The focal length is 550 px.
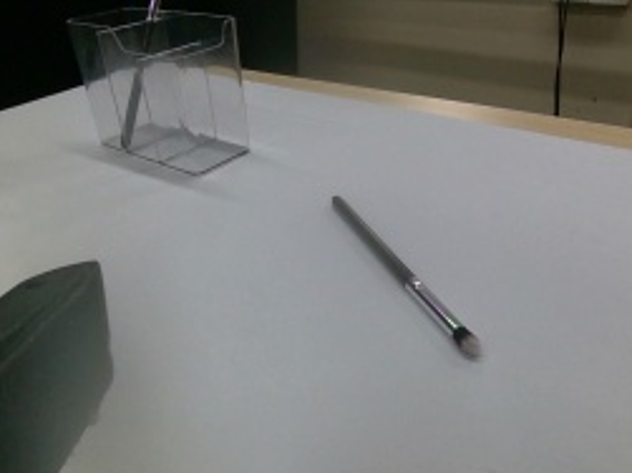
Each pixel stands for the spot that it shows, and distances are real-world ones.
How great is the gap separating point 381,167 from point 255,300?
0.166 meters

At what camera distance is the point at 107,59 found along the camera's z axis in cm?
39.9

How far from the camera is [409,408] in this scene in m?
0.206

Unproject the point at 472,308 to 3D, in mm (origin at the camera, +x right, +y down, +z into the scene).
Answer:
(73, 33, 253)

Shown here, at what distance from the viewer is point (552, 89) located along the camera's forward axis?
1433 mm

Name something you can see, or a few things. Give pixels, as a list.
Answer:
- clear plastic organizer (162,86)

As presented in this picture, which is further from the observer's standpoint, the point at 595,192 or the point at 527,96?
the point at 527,96

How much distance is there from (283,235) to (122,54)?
18.4cm

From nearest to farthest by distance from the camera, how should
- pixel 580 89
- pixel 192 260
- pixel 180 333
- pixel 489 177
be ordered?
pixel 180 333 < pixel 192 260 < pixel 489 177 < pixel 580 89

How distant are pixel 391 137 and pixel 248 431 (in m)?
0.295

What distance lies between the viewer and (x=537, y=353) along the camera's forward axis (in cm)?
22.5

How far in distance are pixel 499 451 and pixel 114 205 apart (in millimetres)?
286

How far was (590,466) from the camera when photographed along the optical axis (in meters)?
0.179

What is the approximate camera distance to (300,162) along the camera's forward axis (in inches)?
16.04

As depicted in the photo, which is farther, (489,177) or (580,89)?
(580,89)

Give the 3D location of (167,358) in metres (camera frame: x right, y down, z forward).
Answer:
(-0.065, 0.053, 0.239)

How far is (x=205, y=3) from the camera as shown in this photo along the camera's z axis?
1182 millimetres

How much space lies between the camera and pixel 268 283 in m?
0.281
